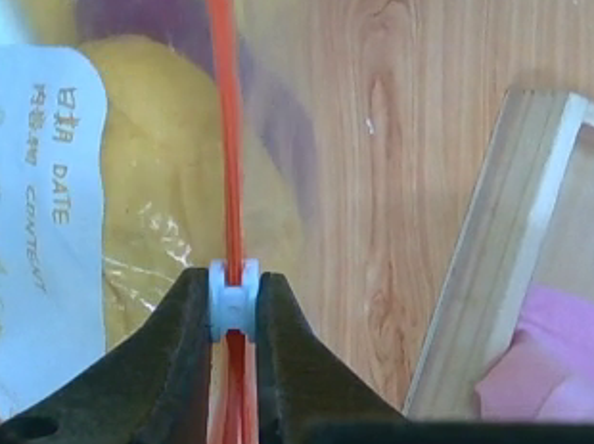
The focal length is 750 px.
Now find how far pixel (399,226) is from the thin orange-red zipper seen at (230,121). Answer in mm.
299 millimetres
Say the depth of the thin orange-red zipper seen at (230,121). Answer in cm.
15.2 centimetres
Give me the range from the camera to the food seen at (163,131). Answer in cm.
15.6 centimetres
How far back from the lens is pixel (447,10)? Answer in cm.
42.4 centimetres
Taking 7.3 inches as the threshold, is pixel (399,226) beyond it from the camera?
yes
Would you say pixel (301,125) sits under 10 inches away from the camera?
no
